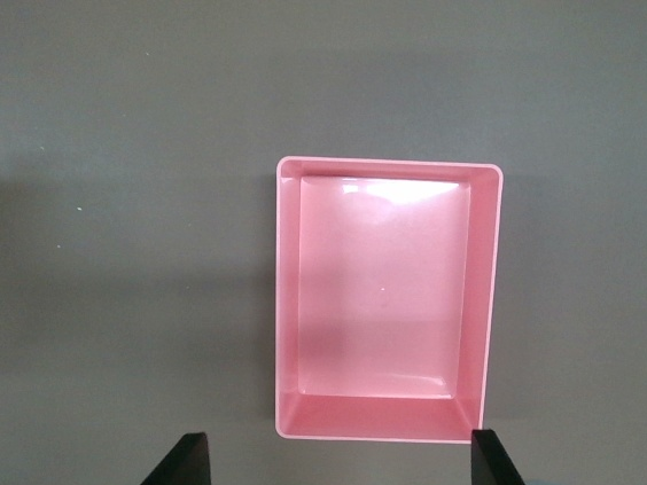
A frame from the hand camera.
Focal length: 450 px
How far left or right should I steer the arm to line up with the pink bin at (388, 297)? Answer: Right by 1.6 inches.
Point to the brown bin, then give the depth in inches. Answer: Brown bin not found.
